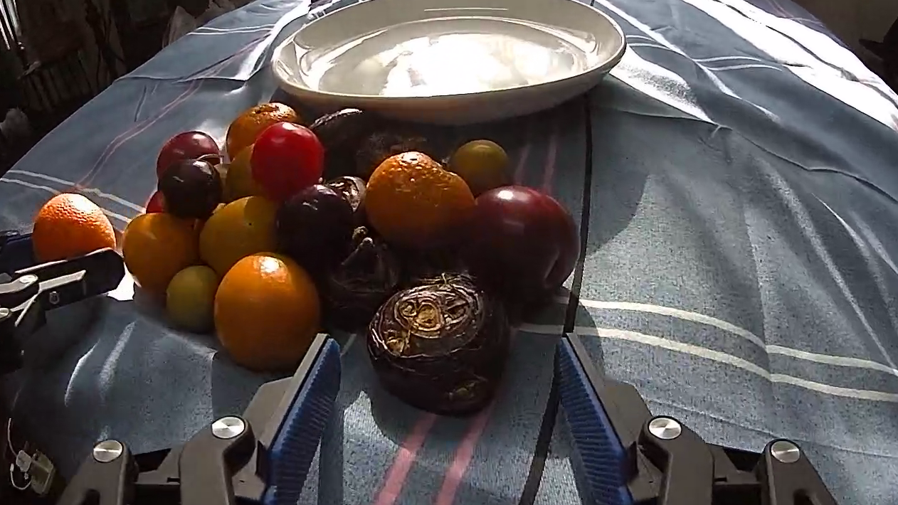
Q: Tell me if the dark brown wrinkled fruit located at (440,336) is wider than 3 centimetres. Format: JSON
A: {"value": true}
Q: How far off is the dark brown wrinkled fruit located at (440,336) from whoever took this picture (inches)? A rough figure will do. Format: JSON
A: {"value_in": 5}
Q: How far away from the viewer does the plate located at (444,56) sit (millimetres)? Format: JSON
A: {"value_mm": 319}
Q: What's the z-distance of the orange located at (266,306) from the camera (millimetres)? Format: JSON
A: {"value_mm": 123}
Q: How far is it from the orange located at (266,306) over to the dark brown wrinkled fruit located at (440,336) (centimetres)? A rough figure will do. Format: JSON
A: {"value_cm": 5}
